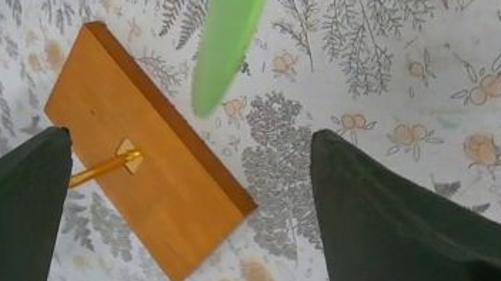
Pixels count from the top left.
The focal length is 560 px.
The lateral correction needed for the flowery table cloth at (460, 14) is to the right.
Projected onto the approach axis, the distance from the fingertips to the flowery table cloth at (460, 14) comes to 137mm.
